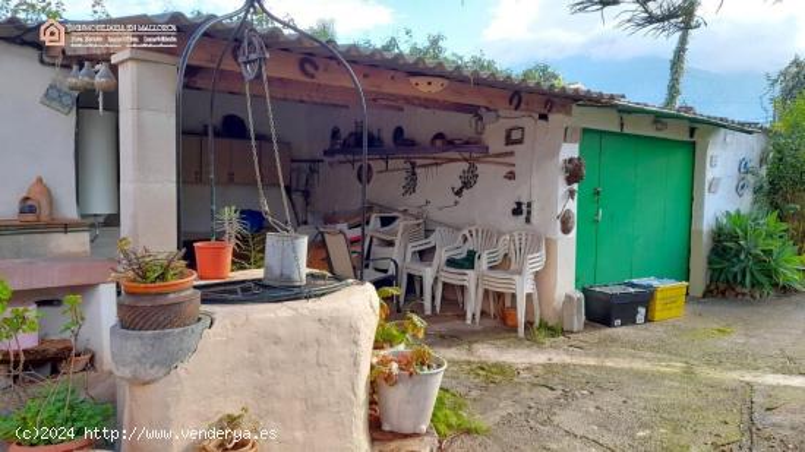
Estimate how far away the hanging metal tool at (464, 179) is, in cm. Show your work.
Edges: (476, 164), (456, 197)
Real size across the line of sight: about 41.3 cm
Size in the image = sqrt((476 - 456)^2 + (197 - 164)^2) = 39 px
Focal length: about 550 px
Depth = focal length * real size / size in the image = 550 * 41.3 / 39 = 582.4 cm
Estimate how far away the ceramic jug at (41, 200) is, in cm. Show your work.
Edges: (32, 182), (51, 218)
Real size across the line of sight: about 25.5 cm
Size in the image = sqrt((51 - 32)^2 + (218 - 182)^2) = 41 px
Depth = focal length * real size / size in the image = 550 * 25.5 / 41 = 342.1 cm
